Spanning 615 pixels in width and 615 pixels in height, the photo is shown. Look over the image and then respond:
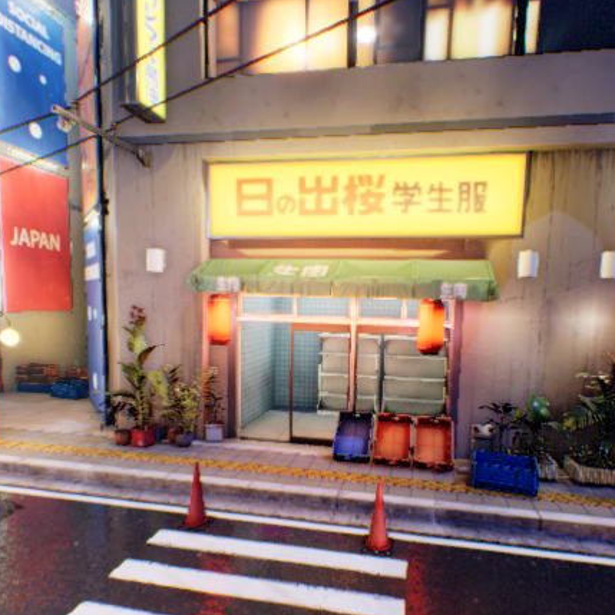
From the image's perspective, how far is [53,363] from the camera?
15.1 meters

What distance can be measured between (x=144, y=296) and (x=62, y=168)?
29.6 feet

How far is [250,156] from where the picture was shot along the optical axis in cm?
872

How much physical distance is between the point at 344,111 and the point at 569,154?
12.5ft

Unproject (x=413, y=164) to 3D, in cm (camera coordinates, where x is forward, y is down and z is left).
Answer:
(812, -243, -185)

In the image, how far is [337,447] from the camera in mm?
8069

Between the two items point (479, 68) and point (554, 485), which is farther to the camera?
point (479, 68)

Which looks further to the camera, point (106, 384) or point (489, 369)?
point (106, 384)

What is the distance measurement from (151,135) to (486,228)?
6.41 metres

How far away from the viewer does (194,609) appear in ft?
13.9

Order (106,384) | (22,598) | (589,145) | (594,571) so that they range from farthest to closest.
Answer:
(106,384)
(589,145)
(594,571)
(22,598)

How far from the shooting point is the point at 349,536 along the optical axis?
5641 millimetres

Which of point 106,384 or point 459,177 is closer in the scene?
point 459,177

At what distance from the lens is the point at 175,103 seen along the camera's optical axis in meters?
9.05

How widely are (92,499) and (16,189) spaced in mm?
10742

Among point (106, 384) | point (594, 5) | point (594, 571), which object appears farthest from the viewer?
point (106, 384)

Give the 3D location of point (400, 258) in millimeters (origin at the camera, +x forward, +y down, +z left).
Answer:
(8324, -845, -1696)

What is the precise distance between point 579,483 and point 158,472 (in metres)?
6.77

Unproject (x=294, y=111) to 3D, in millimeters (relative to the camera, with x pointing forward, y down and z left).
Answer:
(8496, -3411, 203)

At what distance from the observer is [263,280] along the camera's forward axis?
7.87 metres

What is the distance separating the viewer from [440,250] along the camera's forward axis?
840 centimetres

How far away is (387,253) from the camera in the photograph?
838 centimetres

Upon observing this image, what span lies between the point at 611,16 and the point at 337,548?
9365 millimetres
